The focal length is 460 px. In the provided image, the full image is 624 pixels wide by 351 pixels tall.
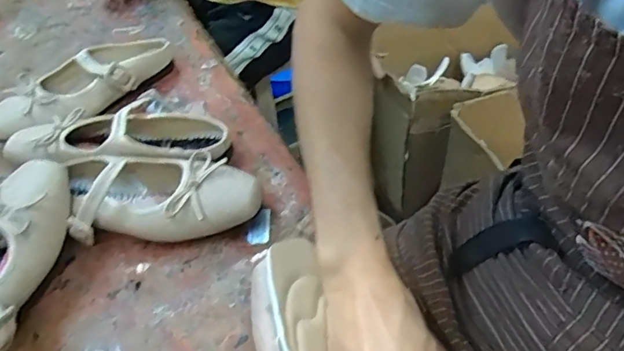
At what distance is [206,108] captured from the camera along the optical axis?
0.573m

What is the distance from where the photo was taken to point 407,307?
30.9 centimetres

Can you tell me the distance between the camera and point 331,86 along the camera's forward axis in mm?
364

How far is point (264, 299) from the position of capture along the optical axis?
0.337 metres

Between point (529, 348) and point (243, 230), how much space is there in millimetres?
258

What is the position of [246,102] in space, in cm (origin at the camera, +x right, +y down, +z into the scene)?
(-8.2, -9.2, 58.5)

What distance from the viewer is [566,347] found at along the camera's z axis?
0.317 metres

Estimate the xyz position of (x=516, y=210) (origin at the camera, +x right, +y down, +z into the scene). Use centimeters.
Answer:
(16.9, 2.9, 38.2)

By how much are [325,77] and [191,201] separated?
16.7cm

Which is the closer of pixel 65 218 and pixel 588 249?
pixel 588 249

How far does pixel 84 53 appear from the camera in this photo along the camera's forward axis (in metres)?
0.601

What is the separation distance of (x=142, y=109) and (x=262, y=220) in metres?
0.193

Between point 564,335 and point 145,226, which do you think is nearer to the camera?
point 564,335

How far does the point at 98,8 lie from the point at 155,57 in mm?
261

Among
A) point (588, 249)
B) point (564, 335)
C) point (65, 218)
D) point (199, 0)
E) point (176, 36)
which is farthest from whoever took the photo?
point (199, 0)

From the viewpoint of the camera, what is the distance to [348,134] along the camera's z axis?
1.178 ft

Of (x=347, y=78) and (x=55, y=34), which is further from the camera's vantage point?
(x=55, y=34)

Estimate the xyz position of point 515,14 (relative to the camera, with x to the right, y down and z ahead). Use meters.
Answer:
(0.126, -0.100, 0.288)

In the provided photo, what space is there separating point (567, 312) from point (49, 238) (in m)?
0.412

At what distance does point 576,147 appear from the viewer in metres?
0.223

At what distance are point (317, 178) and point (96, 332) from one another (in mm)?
225

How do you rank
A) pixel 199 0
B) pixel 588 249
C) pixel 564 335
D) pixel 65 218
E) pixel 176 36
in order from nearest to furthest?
pixel 588 249 → pixel 564 335 → pixel 65 218 → pixel 176 36 → pixel 199 0

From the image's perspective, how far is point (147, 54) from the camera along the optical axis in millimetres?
614
